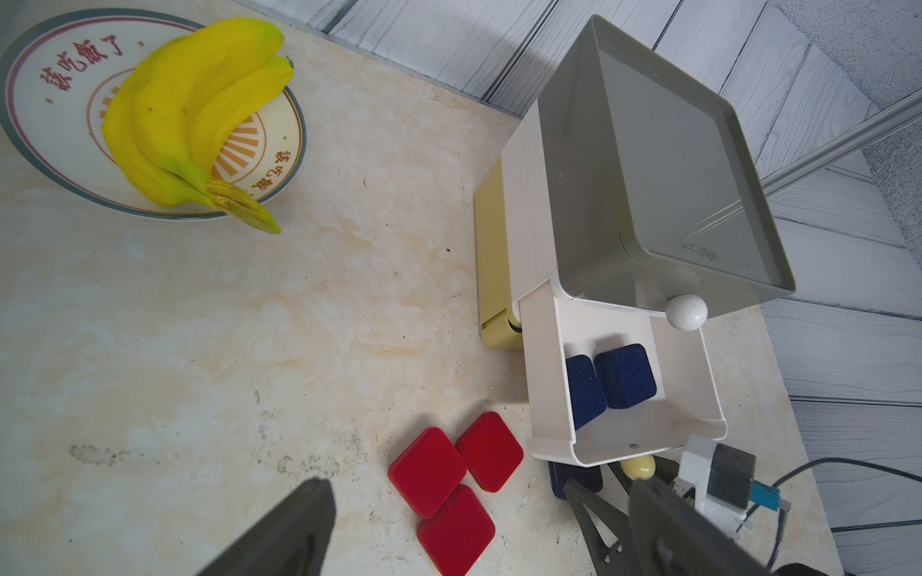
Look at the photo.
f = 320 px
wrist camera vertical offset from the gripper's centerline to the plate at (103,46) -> 148 mm up
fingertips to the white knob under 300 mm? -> Yes
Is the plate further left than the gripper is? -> Yes
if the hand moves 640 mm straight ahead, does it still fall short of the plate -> No
